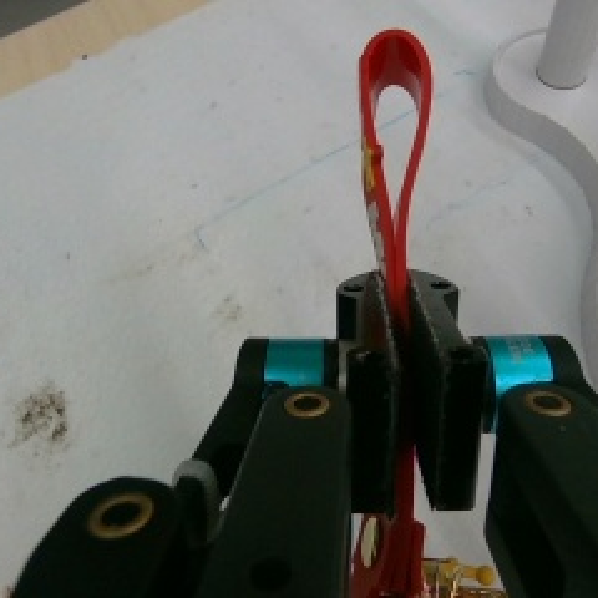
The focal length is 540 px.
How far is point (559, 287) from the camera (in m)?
0.193
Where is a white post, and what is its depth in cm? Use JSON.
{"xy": [569, 56], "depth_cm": 21.2}
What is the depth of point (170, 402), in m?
0.185
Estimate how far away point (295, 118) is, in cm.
24.7
